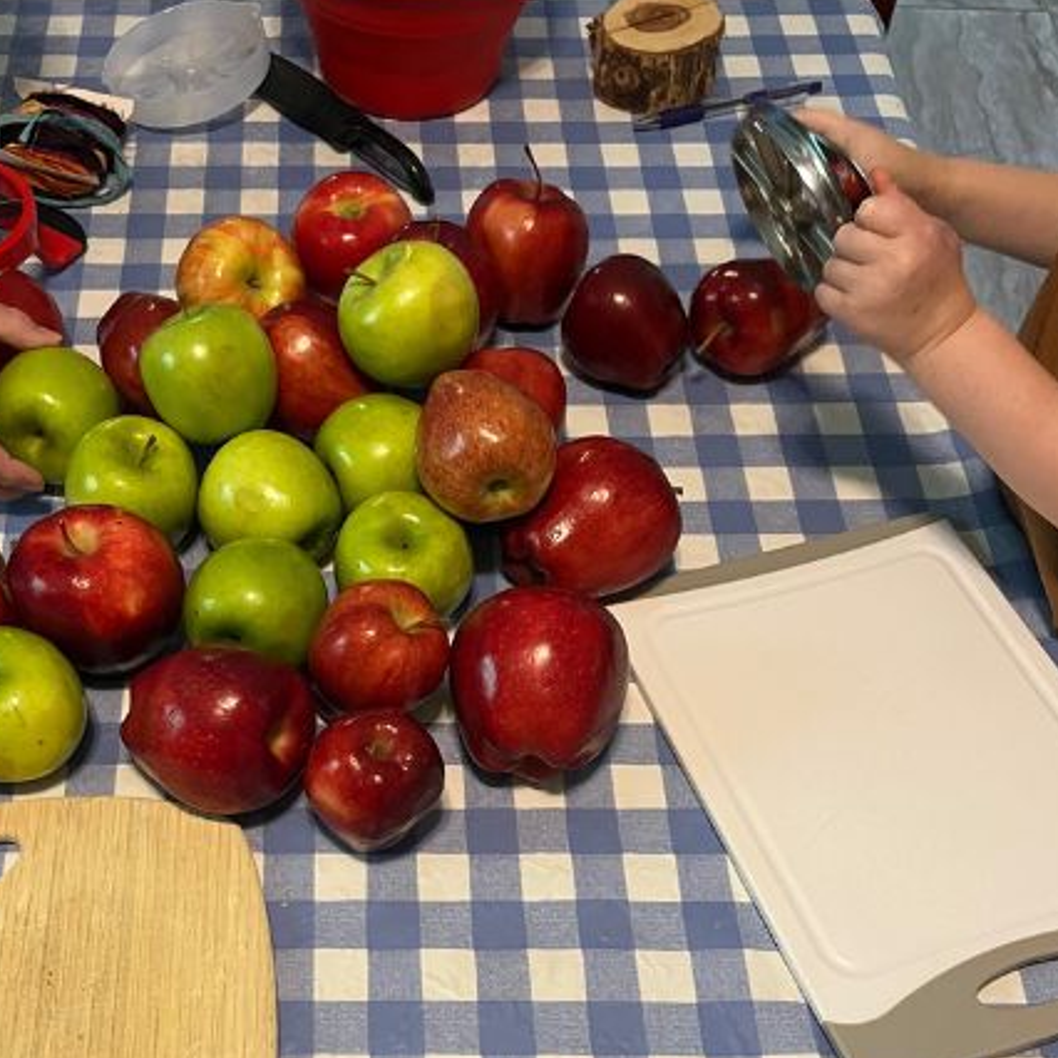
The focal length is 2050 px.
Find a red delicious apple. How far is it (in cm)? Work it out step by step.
Location: (219, 728)
Opposite edges: (127, 709), (309, 743)
Apparent size = sqrt((309 - 127)^2 + (743 - 709)^2) = 185 px
True size ≈ 8.2 cm
Distance from the camera = focal length * true size / apparent size = 2050 * 8.2 / 185 = 90.9 cm
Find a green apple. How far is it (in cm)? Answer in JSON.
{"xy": [3, 704], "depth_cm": 92.1}
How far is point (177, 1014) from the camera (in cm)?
87.4
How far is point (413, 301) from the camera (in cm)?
101.3
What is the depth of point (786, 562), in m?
1.031
